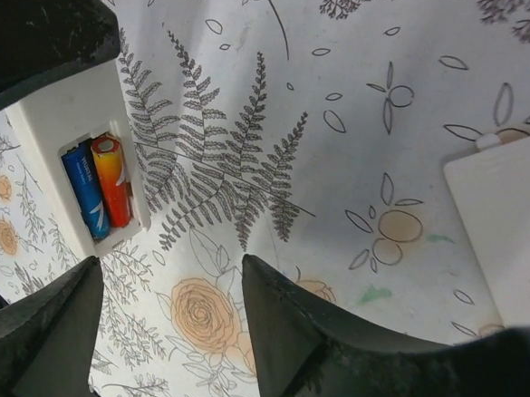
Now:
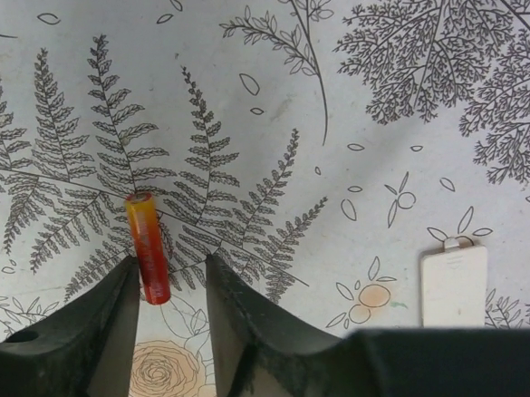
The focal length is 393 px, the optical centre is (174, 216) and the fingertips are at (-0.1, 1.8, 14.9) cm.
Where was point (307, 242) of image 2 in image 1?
[300, 165]
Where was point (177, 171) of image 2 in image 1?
[180, 116]
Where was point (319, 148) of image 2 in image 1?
[285, 63]
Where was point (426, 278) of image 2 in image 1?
[457, 194]
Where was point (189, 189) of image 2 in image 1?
[191, 129]
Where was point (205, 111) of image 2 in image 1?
[188, 60]
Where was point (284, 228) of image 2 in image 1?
[273, 153]
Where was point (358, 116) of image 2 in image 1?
[314, 20]
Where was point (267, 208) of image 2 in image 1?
[254, 135]
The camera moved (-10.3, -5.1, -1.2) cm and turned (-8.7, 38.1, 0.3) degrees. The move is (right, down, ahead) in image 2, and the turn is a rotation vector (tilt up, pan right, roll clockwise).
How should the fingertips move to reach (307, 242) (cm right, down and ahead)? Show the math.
In image 1: (300, 165)
Lens distortion: small
Without the rotation = (300, 165) rotated by (8.7, -38.1, -0.3) degrees = (27, 99)
Shift in x = 27 - 307 = -280 px
Pixels from centre = 27 - 174 = -147 px
Depth = (focal length × move right - pixels from centre × move ahead) / shift = (393 × (-10.3) - (-147) × (-1.2)) / (-280) = (-4047.9 - 176.4) / (-280) = -4224.3 / (-280) = 15.1 cm
Right of the camera = (x - centre x) × depth / focal length = (307 - 174) × 15.1 / 393 = 5.1 cm
Down from the camera = (y - centre y) × depth / focal length = (242 - 216) × 15.1 / 393 = 1.0 cm
From the fingertips = (right, down, depth) - fingertips = (5.1, 1.0, 15.1) - (-0.1, 1.8, 14.9) = (5.2, -0.8, 0.2) cm
Between the fingers? no
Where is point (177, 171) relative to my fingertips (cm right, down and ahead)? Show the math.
In image 1: (180, 116)
Lens distortion: small
Without the rotation = (180, 116) rotated by (8.7, -38.1, -0.3) degrees = (-136, 11)
Shift in x = -136 - 177 = -313 px
Pixels from centre = -136 - 174 = -310 px
Depth = (focal length × move right - pixels from centre × move ahead) / shift = (393 × (-10.3) - (-310) × (-1.2)) / (-313) = (-4047.9 - 372) / (-313) = -4419.9 / (-313) = 14.1 cm
Right of the camera = (x - centre x) × depth / focal length = (177 - 174) × 14.1 / 393 = 0.1 cm
Down from the camera = (y - centre y) × depth / focal length = (171 - 216) × 14.1 / 393 = -1.6 cm
From the fingertips = (right, down, depth) - fingertips = (0.1, -1.6, 14.1) - (-0.1, 1.8, 14.9) = (0.2, -3.4, -0.8) cm
Between the fingers? no
